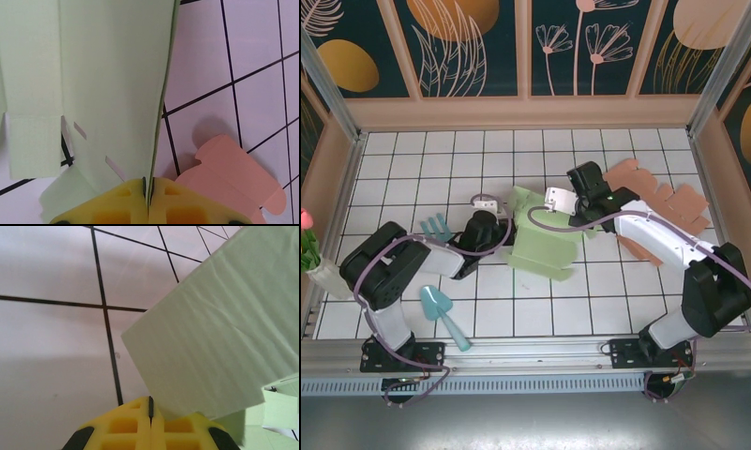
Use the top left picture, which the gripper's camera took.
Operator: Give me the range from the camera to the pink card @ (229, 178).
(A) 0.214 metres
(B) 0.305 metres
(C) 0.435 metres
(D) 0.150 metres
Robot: (B) 0.305 metres
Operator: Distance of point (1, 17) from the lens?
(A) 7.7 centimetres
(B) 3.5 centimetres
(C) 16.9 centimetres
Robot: (C) 16.9 centimetres
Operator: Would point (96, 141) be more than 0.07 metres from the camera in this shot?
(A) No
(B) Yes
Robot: (B) Yes
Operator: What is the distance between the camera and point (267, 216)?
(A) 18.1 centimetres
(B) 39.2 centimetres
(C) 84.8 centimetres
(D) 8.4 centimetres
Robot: (B) 39.2 centimetres
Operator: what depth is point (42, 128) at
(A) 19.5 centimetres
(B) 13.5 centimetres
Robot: (A) 19.5 centimetres
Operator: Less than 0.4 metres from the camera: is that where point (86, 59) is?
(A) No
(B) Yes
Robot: (B) Yes
